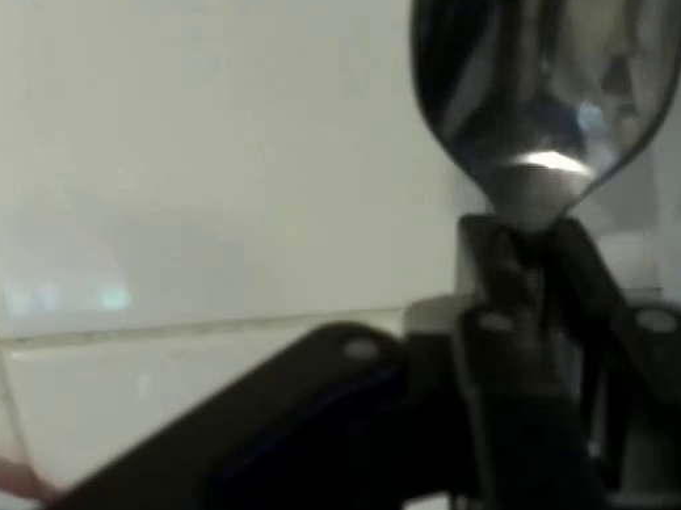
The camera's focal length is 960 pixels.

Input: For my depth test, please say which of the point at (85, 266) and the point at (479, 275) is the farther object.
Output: the point at (85, 266)
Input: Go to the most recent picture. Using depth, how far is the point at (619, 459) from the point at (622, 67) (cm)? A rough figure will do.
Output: about 7 centimeters
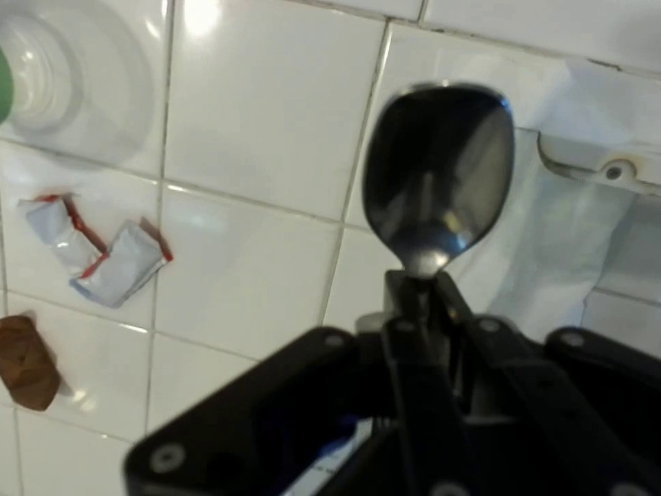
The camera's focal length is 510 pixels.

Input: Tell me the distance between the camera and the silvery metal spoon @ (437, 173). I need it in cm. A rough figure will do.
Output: about 15 centimeters
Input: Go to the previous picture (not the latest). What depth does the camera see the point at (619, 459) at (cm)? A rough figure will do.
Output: about 13 centimeters
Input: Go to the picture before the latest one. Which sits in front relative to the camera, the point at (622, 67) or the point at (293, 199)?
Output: the point at (622, 67)
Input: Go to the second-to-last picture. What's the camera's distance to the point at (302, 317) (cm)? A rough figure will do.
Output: about 21 centimeters
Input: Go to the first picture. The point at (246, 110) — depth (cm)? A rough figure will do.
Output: about 19 centimeters
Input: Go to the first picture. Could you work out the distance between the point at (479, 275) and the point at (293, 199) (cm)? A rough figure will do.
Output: about 6 centimeters
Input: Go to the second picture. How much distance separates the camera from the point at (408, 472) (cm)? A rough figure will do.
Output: about 7 centimeters
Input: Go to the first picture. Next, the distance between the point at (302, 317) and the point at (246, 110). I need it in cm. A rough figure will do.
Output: about 5 centimeters
